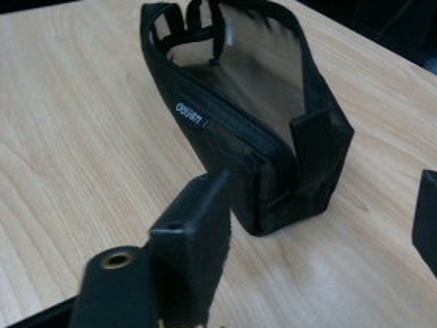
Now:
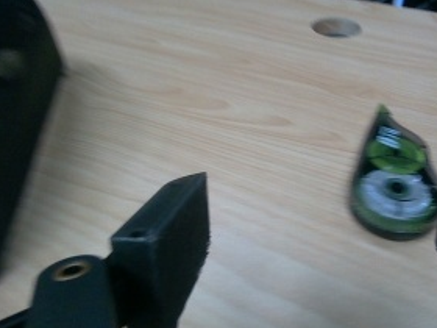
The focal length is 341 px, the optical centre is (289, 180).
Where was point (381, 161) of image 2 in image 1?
out of view
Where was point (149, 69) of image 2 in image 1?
[354, 281]
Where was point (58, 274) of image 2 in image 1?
on the gripper
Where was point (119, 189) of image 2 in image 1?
out of view
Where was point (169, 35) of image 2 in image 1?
[382, 196]
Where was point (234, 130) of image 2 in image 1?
out of view
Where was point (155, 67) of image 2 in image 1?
[363, 281]
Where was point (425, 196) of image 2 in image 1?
out of view
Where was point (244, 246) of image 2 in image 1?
out of view
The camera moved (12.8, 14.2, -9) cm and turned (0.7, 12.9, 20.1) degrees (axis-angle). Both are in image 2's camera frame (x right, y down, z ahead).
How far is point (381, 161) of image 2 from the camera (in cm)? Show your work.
Match in image 1: out of view, so can't triangulate
Depth by eye ≈ 18.3 cm
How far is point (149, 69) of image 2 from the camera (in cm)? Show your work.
Match in image 1: (354, 281)
Lens distortion: small
Without the rotation = (354, 281) rotated by (-0.7, -12.9, -20.1) degrees = (309, 268)
Disparity in y = 268 − 69 = 199 px
Pixels from centre = 268 − 180 = 88 px
Depth = (focal length × move down − pixels from centre × move ahead) / disparity = (341 × 14.2 − 88 × (-9)) / 199 = (4842.2 − (-792)) / 199 = 5634.2 / 199 = 28.3 cm
